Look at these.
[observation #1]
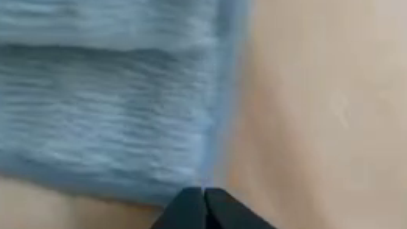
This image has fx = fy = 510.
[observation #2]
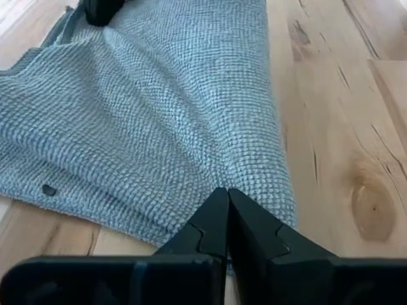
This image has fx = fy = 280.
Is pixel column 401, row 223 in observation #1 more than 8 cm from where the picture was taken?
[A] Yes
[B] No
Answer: [A]
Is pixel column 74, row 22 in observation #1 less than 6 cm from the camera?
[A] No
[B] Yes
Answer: [A]
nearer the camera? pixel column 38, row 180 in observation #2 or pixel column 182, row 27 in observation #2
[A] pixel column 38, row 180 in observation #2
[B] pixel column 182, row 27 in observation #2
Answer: [A]
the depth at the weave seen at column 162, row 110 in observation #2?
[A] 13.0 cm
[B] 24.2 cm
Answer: [A]
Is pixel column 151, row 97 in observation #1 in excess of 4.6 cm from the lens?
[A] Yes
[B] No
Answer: [A]
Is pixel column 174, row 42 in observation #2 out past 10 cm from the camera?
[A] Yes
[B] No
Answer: [A]
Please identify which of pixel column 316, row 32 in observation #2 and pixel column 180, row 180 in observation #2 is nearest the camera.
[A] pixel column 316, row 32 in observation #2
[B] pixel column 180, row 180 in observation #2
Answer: [B]
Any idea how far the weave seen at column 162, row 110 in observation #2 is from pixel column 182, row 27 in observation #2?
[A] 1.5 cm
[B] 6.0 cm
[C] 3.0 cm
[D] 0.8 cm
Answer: [B]
